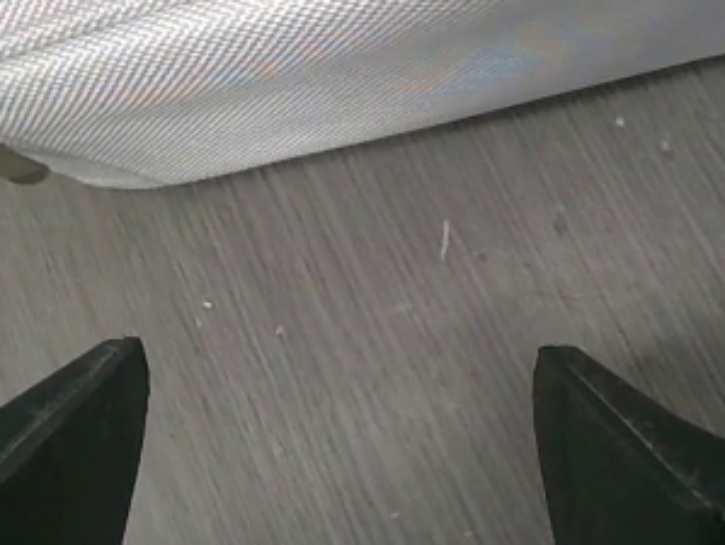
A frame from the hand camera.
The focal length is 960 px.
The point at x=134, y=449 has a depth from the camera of 5.8 inches.
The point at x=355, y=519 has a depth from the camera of 9.7 inches.
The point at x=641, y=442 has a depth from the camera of 4.0 inches.
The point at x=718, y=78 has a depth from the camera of 8.5 inches.
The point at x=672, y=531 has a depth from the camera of 3.5 inches.
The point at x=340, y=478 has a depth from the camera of 9.8 inches.
